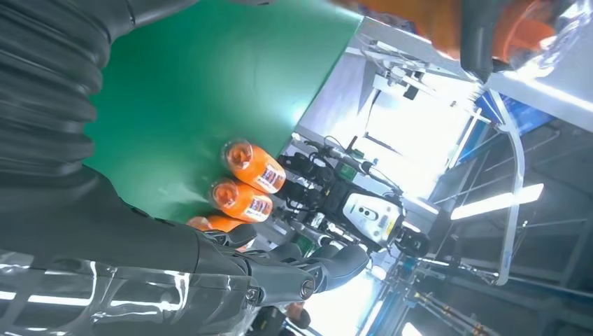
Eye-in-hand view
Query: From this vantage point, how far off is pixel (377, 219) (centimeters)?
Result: 150.4
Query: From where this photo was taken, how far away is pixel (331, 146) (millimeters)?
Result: 1615
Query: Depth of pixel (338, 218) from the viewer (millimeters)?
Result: 1582
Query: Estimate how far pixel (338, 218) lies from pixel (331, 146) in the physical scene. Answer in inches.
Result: 15.1
